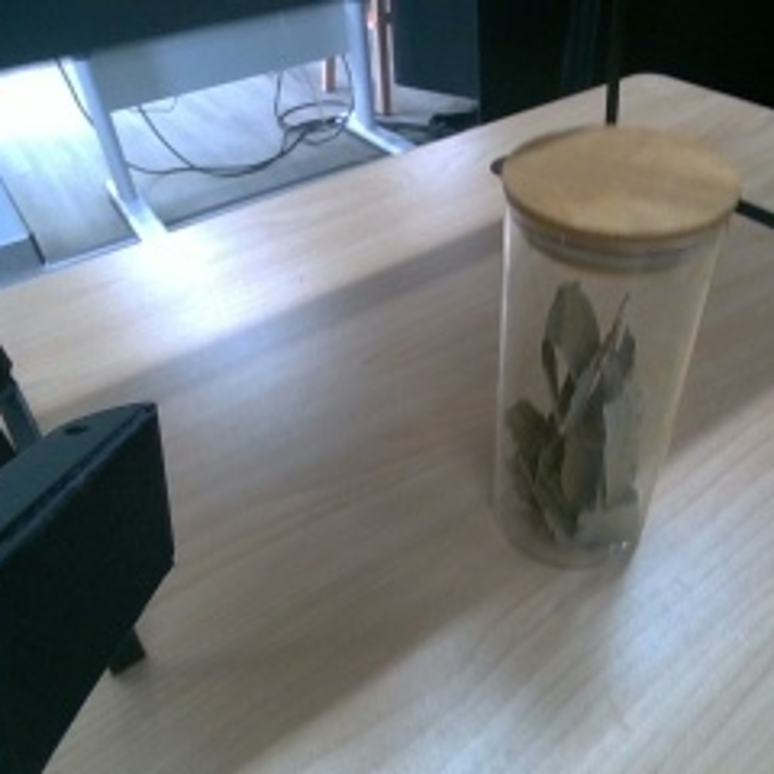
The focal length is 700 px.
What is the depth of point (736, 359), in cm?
37.2
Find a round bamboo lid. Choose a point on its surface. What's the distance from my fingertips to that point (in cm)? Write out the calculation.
Where the fingertips would meet: at (491, 433), depth ≈ 11.4 cm
Round bamboo lid: at (624, 185), depth ≈ 19.5 cm
Ahead = object depth - fingertip depth = 19.5 - 11.4 = 8.1 cm
Right of the fingertips ≈ 4.4 cm
Down from the fingertips ≈ -6.4 cm
Total distance = √(ahead² + right² + down²) = √(8.1² + 4.4² + (-6.4)²) = 11.2 cm
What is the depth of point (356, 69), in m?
1.999
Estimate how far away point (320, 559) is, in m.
0.287
